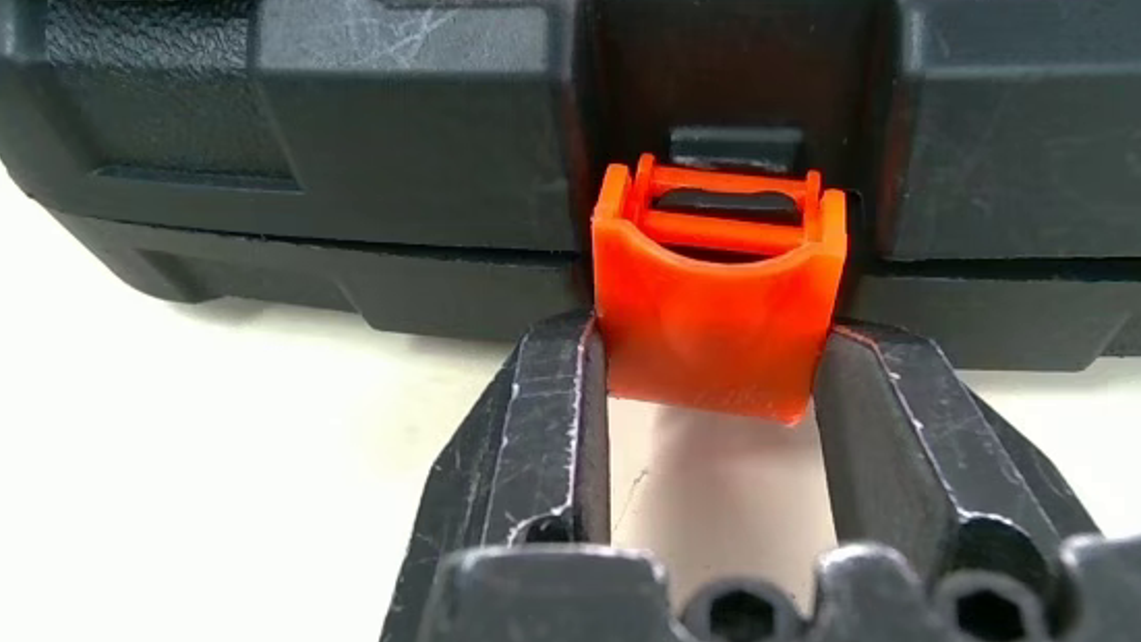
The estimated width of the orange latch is three centimetres.
